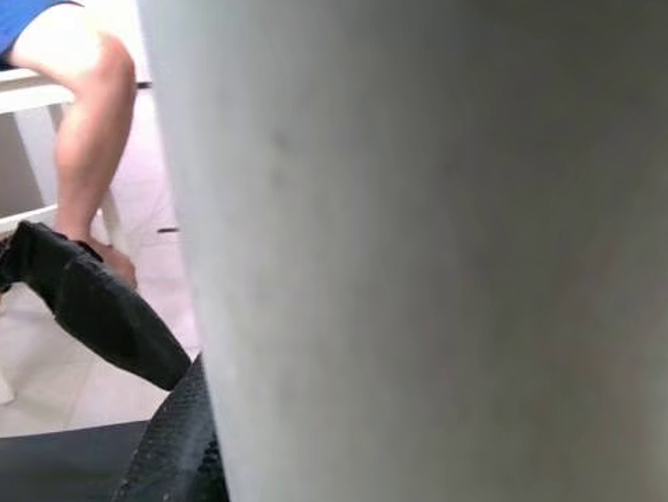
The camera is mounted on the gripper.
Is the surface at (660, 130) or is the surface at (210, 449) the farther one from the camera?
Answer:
The surface at (210, 449) is the farther one.
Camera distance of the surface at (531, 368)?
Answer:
50 mm, roughly.
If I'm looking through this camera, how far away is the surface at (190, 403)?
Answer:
72 mm or so.
